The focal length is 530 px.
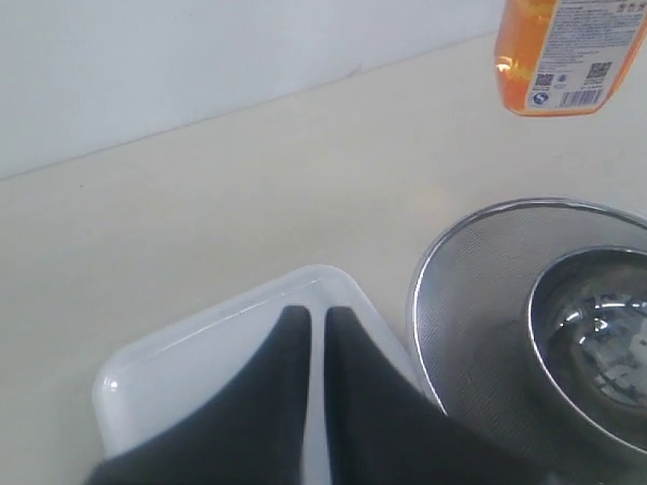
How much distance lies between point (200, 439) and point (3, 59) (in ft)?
1.49

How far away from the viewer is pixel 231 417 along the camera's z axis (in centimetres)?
7.1

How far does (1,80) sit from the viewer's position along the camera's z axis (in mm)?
425

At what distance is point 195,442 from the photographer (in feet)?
0.21

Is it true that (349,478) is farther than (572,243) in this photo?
No

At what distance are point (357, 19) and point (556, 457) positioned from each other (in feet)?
1.39

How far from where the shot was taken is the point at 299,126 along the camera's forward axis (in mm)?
550

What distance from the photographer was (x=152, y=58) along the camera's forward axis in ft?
1.53

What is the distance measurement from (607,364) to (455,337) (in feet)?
0.30

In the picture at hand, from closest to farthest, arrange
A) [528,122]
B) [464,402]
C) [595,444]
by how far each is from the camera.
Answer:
[595,444], [464,402], [528,122]

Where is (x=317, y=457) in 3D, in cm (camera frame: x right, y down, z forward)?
(-0.4, 13.4, 33.9)

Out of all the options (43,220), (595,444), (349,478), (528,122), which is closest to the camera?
(349,478)

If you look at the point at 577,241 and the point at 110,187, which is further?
the point at 110,187

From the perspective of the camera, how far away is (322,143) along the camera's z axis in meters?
0.53

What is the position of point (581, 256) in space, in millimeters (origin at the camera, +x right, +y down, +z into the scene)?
(167, 9, 346)

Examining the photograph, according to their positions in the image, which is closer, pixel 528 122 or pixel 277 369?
pixel 277 369

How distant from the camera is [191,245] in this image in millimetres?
451

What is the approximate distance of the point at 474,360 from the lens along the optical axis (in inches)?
14.51

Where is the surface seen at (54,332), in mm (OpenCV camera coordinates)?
(-200, 67, 402)

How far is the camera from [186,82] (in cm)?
49.9

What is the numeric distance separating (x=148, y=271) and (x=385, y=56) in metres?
0.35

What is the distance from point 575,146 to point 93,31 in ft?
1.47

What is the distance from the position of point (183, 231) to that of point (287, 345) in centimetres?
38.5
